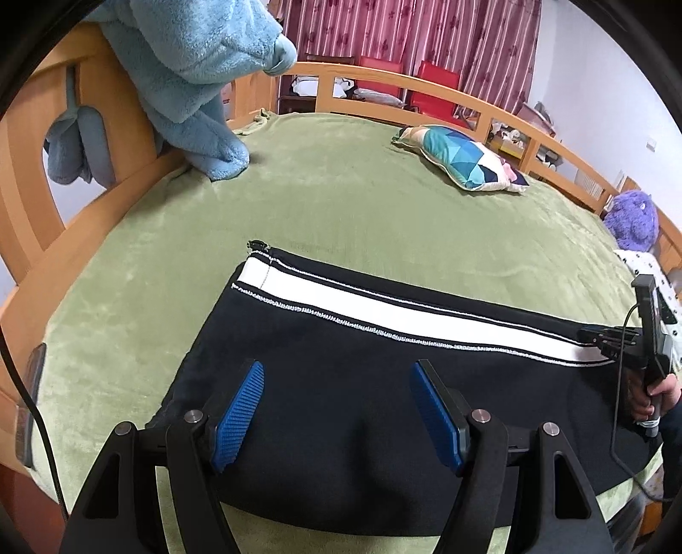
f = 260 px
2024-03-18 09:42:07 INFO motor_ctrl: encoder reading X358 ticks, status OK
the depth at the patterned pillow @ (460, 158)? approximately 53.7 centimeters
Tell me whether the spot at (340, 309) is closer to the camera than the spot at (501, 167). yes
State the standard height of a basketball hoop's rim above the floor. 10 feet (about 3.05 m)
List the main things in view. A black garment with a white stripe, a green bed cover, a blue plush toy, a patterned pillow, a purple fluffy item, wooden rails, curtains and gripper jaws.
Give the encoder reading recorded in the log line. X358 ticks
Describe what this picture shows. A black garment with a white stripe lies on a green-covered bed with wooden rails, with gripper jaws in front and a hand holding another device at the right.
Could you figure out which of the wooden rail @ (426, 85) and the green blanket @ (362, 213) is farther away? the wooden rail
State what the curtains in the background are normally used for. They are normally used to cover a window and block light.
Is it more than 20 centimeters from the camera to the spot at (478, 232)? yes
